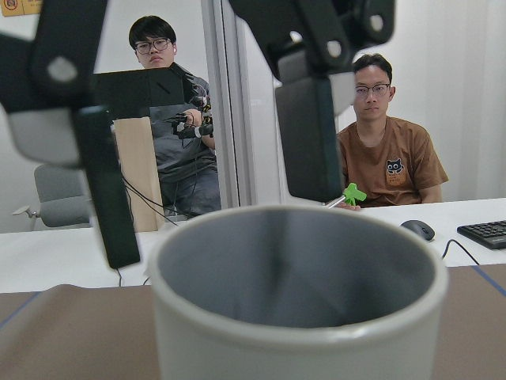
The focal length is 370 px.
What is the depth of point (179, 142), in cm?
164.0
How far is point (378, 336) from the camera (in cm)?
7.9
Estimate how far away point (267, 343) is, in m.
0.074
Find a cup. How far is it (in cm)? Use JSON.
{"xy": [271, 292], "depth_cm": 14.6}
